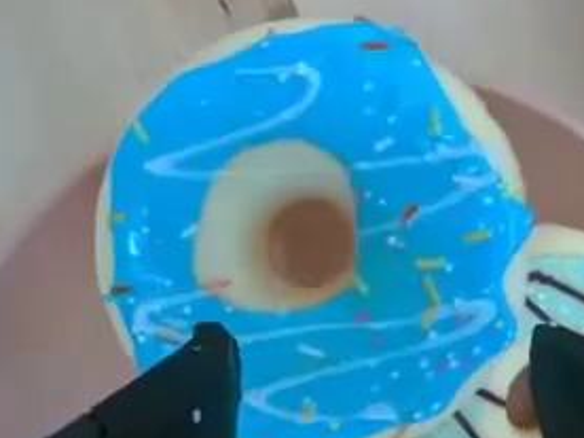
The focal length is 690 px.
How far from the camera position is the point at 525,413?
144 millimetres

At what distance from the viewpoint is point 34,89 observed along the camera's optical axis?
0.162m

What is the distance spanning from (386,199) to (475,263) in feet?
0.056

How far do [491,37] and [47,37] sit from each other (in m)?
0.111

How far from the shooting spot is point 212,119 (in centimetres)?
10.8

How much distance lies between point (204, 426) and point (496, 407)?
0.082 metres

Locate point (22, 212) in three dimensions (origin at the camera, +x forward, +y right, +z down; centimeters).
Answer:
(16.1, -6.2, -0.1)

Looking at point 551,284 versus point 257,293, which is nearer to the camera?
point 257,293

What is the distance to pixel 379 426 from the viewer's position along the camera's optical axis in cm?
11.3

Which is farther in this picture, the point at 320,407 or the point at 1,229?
the point at 1,229

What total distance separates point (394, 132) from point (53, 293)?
83 millimetres

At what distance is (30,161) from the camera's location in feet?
0.531

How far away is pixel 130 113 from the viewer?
165mm

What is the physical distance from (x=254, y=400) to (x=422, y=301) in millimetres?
33

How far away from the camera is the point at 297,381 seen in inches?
4.46

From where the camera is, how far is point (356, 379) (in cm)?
11.2

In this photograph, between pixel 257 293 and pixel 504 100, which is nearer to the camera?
pixel 257 293

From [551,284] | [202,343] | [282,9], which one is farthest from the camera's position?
[282,9]

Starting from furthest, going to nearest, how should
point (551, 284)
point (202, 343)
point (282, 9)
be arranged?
point (282, 9) → point (551, 284) → point (202, 343)

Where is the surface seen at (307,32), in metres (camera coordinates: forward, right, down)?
(0.108, 0.003, -0.029)

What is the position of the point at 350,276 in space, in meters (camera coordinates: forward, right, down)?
(0.110, 0.009, 0.009)

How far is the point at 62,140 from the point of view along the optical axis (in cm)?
16.3

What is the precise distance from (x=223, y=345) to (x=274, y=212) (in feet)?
0.078
